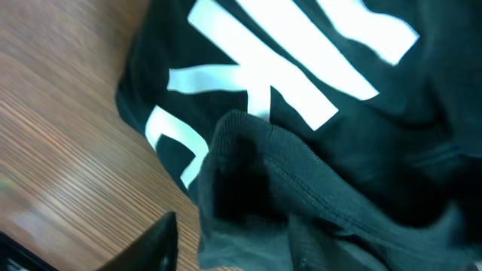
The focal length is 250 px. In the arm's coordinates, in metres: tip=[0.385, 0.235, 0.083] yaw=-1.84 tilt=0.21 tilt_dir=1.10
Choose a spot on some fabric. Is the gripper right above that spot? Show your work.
Fabric: pixel (300, 102)
Spot straight below the gripper: (265, 134)
Offset right in the picture: about 0.021 m
Offset up in the picture: about 0.037 m
Picture right, in the arm's axes = (cos(yaw), sin(yaw)) = (cos(-1.84), sin(-1.84)) = (-0.266, -0.964)
Picture up, in the arm's axes = (-sin(yaw), cos(yaw)) = (0.964, -0.266)
Move = offset right * picture right + offset up * picture up = 0.021 * (-0.266, -0.964) + 0.037 * (0.964, -0.266) = (0.030, -0.030) m
Target = tip + move = (0.385, 0.235) + (0.030, -0.030) = (0.415, 0.205) m
Distance to move = sqrt(0.030^2 + (-0.030)^2) = 0.042 m
Lined up (within 0.02 m)? 0.042 >= 0.02, so no
